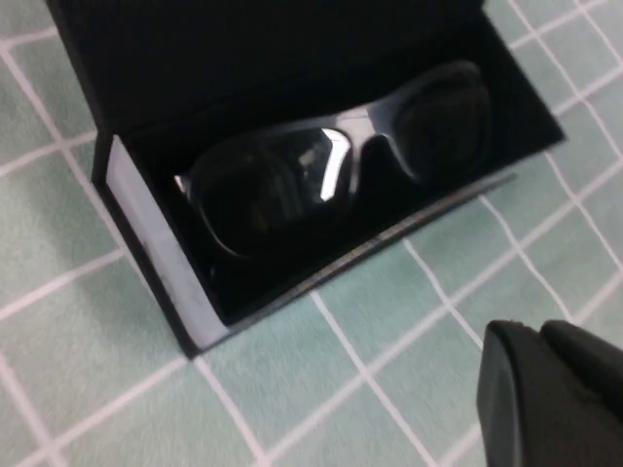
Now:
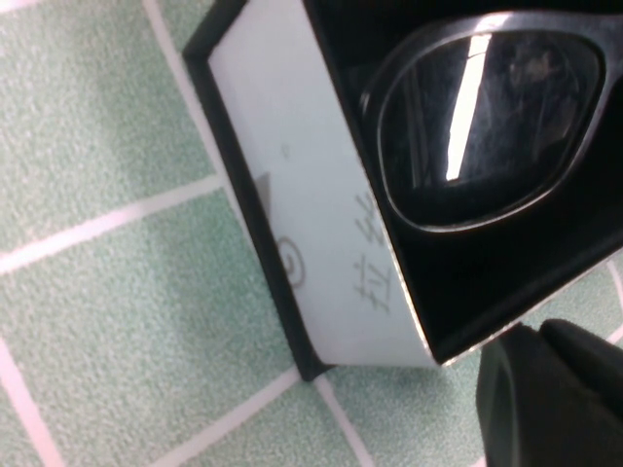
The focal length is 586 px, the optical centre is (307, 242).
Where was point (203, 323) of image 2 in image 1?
[117, 336]
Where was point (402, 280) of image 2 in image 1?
[201, 287]
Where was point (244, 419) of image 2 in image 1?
[148, 390]
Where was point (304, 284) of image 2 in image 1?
[178, 302]
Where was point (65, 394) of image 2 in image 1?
[36, 382]
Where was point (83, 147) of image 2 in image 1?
[36, 246]
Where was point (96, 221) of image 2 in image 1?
[47, 286]
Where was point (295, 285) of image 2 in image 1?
[175, 303]
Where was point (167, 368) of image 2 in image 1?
[96, 364]
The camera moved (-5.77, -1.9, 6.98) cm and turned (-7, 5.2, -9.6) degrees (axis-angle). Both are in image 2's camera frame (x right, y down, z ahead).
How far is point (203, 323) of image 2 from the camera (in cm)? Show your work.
In image 1: (117, 336)
Lens distortion: small
Corrected for the turn = (117, 336) rotated by (7, -5.2, 9.6) degrees = (51, 228)
Parallax in x = 51 − 203 = -152 px
Pixels from centre = 51 − 307 = -256 px
Depth = (focal length × move right − pixels from centre × move ahead) ÷ parallax = (586 × (-5.77) − (-256) × 6.98) ÷ (-152) = (-3381.22 − (-1786.88)) ÷ (-152) = -1594.34 ÷ (-152) = 10.5 cm
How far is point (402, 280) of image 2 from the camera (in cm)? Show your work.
In image 1: (201, 287)
Lens distortion: small
Corrected for the turn = (201, 287) rotated by (7, -5.2, 9.6) degrees = (145, 193)
Parallax in x = 145 − 402 = -257 px
Pixels from centre = 145 − 307 = -162 px
Depth = (focal length × move right − pixels from centre × move ahead) ÷ parallax = (586 × (-5.77) − (-162) × 6.98) ÷ (-257) = (-3381.22 − (-1130.76)) ÷ (-257) = -2250.46 ÷ (-257) = 8.8 cm
